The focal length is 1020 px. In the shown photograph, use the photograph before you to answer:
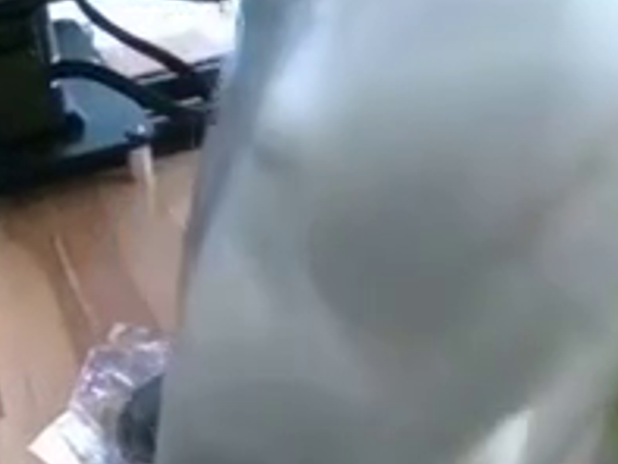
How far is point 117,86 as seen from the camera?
0.551m

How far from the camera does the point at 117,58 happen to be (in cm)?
63.8

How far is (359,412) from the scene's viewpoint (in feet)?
0.227

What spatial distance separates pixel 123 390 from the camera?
36.4cm

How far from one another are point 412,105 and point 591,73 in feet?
0.033

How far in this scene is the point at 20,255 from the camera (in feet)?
1.504

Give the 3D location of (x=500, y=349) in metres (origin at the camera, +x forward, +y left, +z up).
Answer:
(0.067, -0.012, -0.008)

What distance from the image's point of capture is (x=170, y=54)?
593mm

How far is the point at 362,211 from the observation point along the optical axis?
0.066 meters

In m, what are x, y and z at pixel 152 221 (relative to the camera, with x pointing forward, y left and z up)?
(0.478, 0.075, 0.005)

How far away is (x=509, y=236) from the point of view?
0.065m

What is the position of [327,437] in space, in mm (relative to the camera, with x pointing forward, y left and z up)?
(70, -1, -14)

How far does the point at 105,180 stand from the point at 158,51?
11.0 cm

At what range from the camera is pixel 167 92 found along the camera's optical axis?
1.881ft
